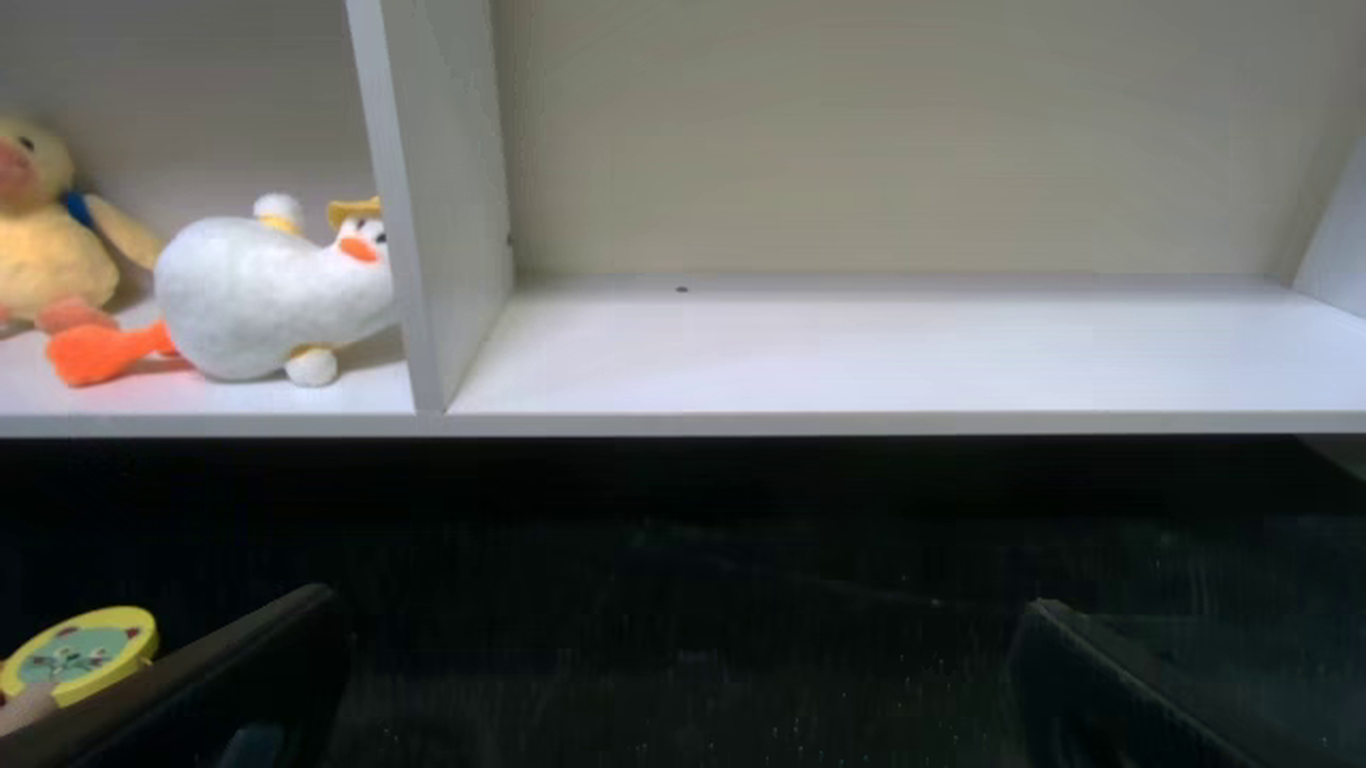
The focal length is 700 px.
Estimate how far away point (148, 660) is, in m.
0.292
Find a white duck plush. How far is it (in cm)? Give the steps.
Pixel: (272, 299)
Edge pixels: (221, 218), (221, 378)
Span in pixels = 378 - 218 = 160 px
Physical span ~ 7.5 cm
Depth = focal length * physical span / span in pixels = 700 * 7.5 / 160 = 32.8 cm
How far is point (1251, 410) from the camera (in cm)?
32.2
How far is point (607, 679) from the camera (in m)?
0.293
